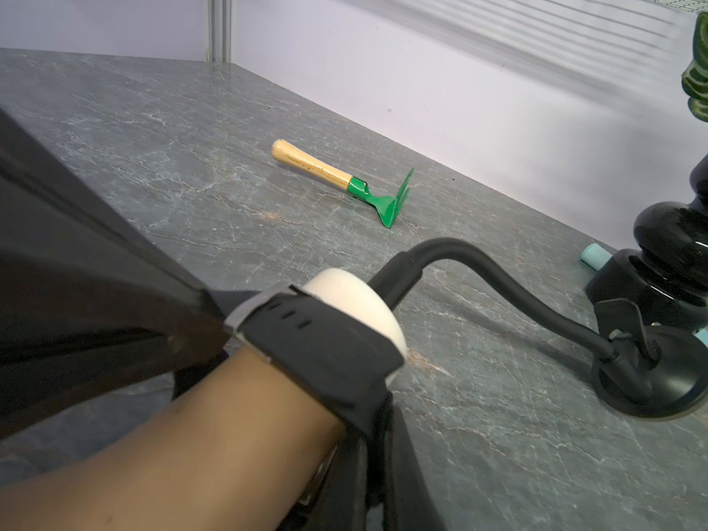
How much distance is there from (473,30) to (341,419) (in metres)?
0.552

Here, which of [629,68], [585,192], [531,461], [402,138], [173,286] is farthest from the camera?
[402,138]

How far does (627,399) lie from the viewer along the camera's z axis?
0.194 metres

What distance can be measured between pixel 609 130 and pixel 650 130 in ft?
0.157

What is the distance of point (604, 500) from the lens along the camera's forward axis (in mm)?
154

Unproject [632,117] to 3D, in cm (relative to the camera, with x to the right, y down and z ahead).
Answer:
(39.5, -19.6, 39.3)

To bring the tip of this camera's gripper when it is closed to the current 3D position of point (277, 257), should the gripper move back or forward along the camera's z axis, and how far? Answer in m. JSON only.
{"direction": "forward", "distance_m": 0.132}

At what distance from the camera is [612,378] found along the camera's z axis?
7.56 inches

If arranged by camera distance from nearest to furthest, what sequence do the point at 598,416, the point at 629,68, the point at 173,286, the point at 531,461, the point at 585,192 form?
the point at 173,286 < the point at 531,461 < the point at 598,416 < the point at 629,68 < the point at 585,192

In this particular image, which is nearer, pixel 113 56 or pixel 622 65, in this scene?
pixel 622 65

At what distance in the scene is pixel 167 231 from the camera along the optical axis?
0.718 feet

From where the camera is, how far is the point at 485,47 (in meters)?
0.438

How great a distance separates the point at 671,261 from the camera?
0.249 m

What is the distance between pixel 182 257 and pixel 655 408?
1.049ft

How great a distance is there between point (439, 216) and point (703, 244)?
0.232 m

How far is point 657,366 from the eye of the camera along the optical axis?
18.5 centimetres

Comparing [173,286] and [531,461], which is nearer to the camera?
[173,286]

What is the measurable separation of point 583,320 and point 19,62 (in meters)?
0.665

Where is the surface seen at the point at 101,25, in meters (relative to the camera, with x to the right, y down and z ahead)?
(-0.382, -0.340, 0.467)

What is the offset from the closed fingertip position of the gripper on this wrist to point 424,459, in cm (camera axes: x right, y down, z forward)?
(2.9, 4.1, 5.1)

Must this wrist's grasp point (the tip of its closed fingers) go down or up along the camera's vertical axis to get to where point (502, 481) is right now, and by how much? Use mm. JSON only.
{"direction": "down", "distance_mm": 54}

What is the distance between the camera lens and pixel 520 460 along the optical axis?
0.159m

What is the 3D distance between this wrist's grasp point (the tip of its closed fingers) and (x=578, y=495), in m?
0.142

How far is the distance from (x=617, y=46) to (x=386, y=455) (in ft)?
1.838

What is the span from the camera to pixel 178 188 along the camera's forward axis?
0.259m

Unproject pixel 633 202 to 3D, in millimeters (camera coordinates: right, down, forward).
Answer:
(427, -90, 426)

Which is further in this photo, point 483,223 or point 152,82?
point 152,82
